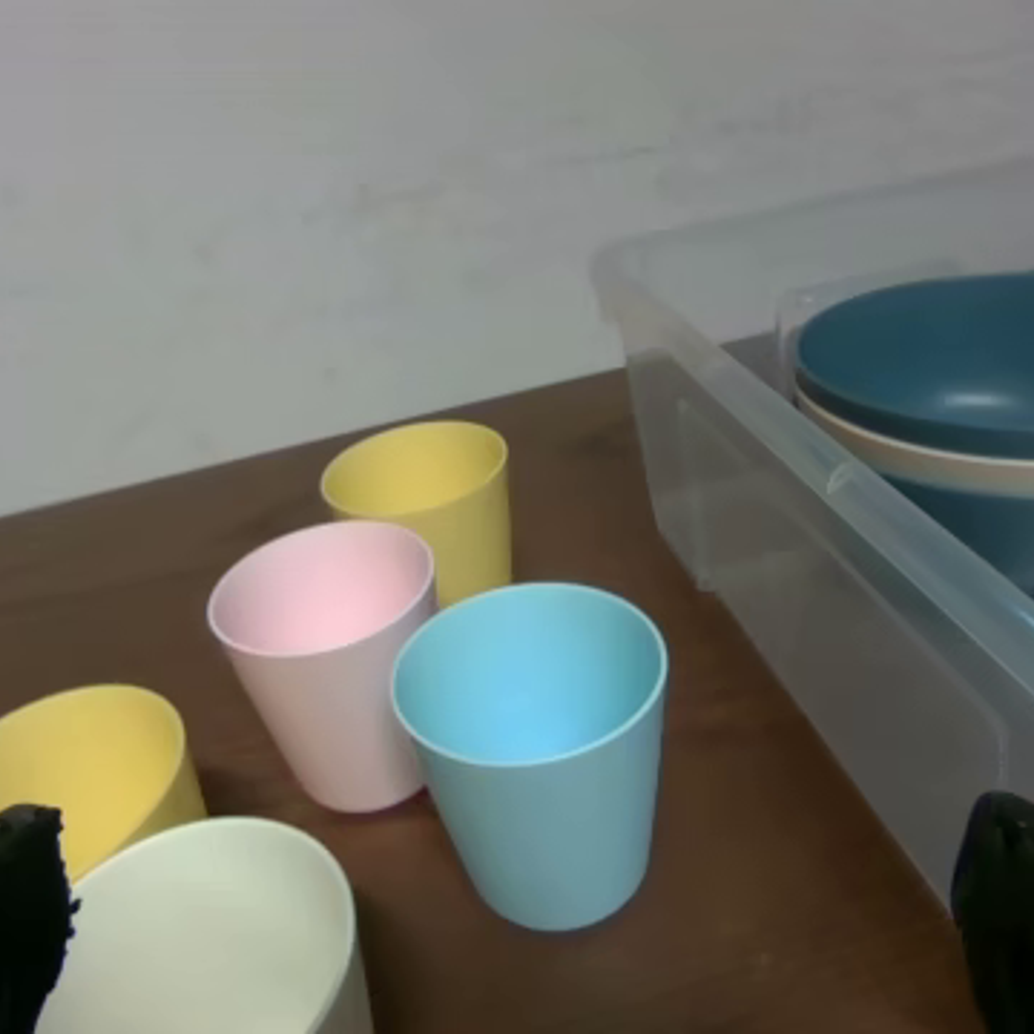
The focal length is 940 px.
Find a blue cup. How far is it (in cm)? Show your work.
Position in the image: (527, 693)
Edges: (529, 584), (529, 926)
Apparent span = 926 - 584 = 342 px
True span ~ 10.0 cm
Depth = focal length * true span / apparent span = 940 * 10.0 / 342 = 27.5 cm
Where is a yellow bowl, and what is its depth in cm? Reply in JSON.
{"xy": [87, 756], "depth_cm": 28.1}
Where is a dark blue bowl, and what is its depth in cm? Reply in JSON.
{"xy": [1023, 363], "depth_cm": 40.4}
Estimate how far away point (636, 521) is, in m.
0.463
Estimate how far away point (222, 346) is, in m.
0.559
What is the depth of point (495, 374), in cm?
60.8
